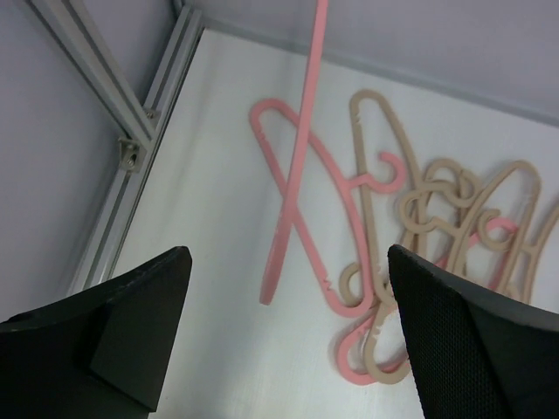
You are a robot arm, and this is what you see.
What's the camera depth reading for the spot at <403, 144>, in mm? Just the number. 653
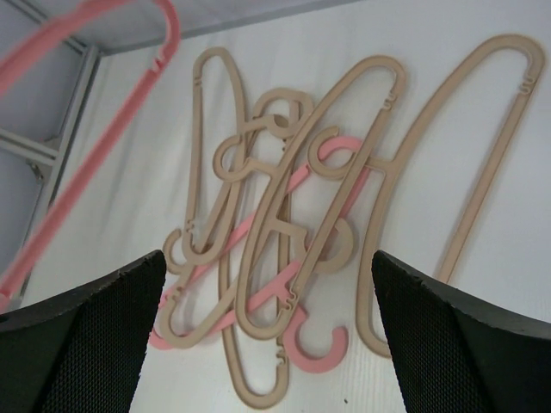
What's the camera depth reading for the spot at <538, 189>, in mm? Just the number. 363
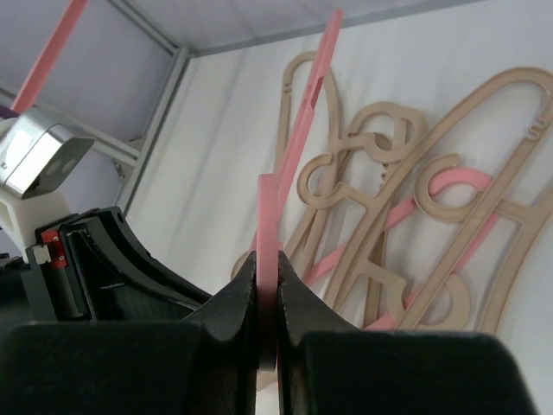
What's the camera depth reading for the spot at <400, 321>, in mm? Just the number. 343
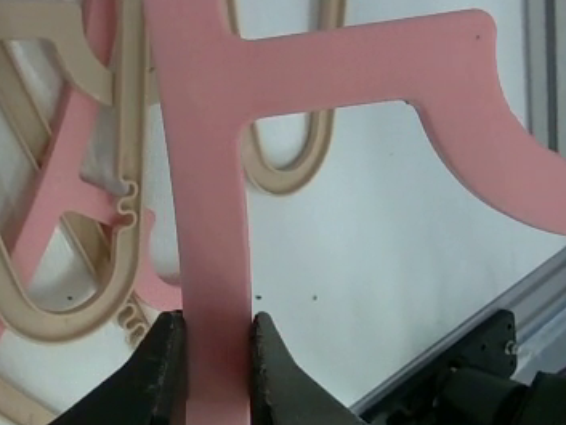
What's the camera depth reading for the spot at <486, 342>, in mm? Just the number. 569
